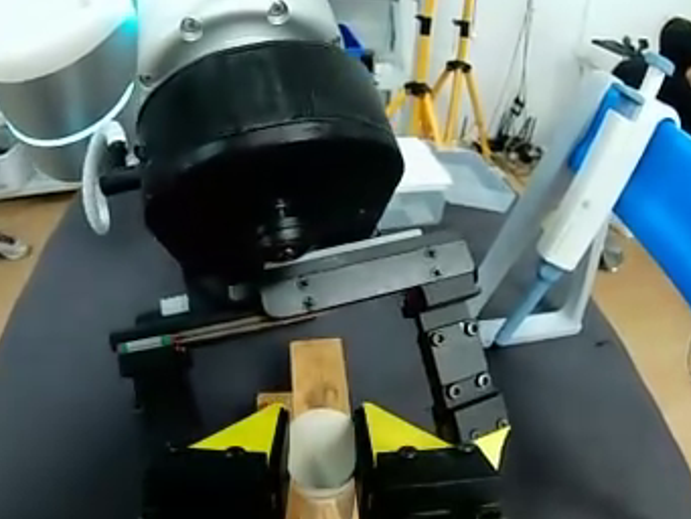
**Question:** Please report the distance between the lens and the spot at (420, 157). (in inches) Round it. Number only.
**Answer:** 22

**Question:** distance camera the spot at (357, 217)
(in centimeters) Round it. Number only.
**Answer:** 12

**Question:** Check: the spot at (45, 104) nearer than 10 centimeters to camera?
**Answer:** no

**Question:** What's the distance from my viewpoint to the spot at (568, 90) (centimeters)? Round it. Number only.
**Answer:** 239

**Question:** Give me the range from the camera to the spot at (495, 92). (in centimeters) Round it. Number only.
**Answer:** 235

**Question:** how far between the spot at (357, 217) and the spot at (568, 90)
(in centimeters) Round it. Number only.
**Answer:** 292

